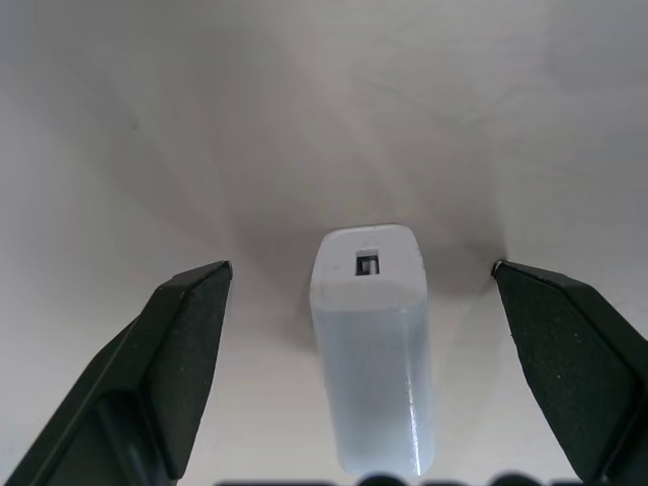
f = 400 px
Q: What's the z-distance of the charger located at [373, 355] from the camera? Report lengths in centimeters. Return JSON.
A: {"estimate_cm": 8.6}
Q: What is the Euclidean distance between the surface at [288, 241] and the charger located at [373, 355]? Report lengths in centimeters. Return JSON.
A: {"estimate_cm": 3.8}
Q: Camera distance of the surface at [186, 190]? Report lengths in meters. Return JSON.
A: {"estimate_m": 0.103}
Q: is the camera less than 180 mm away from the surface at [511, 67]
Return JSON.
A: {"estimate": true}
